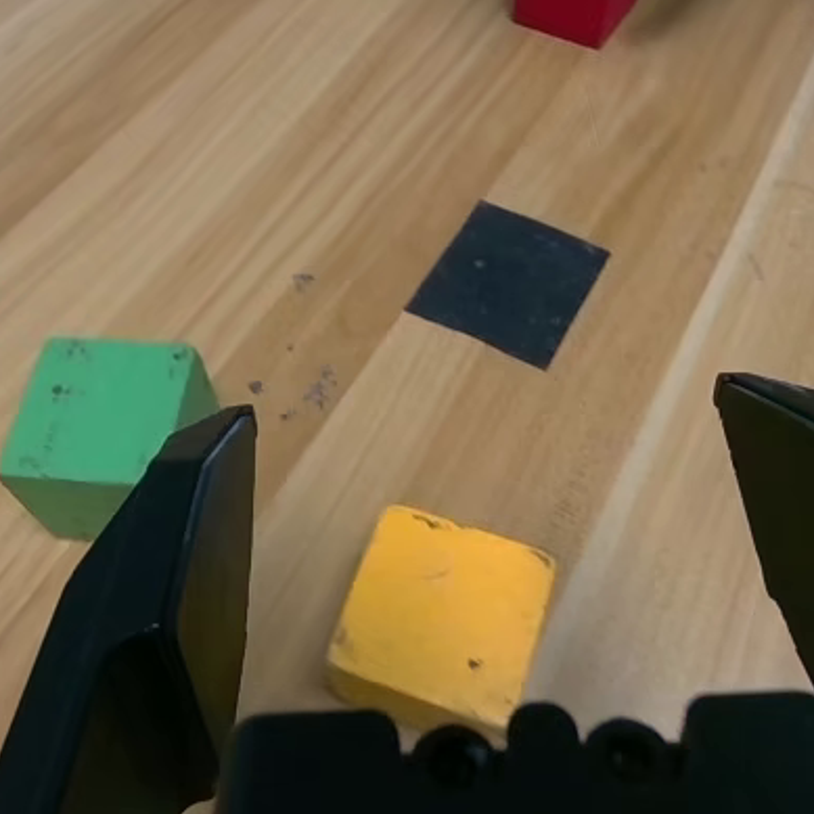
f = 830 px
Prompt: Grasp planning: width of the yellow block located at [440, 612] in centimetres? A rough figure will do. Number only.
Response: 4

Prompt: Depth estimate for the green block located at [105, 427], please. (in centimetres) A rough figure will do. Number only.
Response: 20

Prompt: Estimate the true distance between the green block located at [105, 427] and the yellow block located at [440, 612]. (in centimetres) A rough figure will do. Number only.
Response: 9

